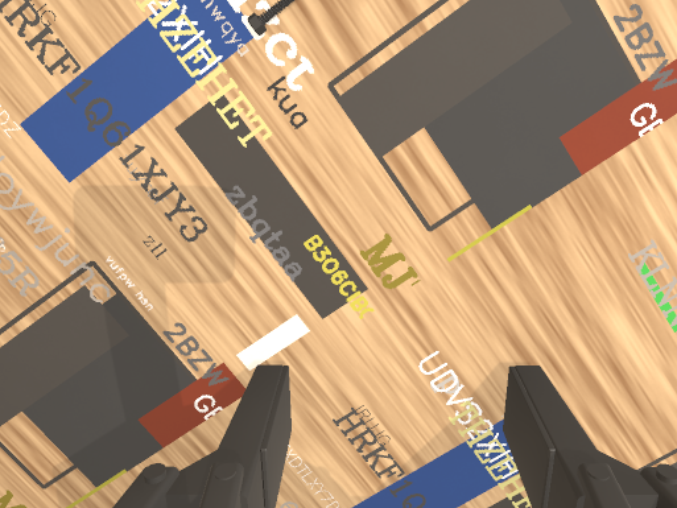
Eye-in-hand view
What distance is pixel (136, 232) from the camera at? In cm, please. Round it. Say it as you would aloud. sixteen centimetres
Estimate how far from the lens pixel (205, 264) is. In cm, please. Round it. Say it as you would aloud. sixteen centimetres
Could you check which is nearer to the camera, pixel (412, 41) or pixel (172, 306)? pixel (412, 41)
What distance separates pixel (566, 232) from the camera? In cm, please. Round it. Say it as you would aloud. fifteen centimetres
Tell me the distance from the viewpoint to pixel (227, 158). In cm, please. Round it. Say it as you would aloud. fifteen centimetres
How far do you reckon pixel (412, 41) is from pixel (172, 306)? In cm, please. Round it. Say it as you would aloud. ten centimetres
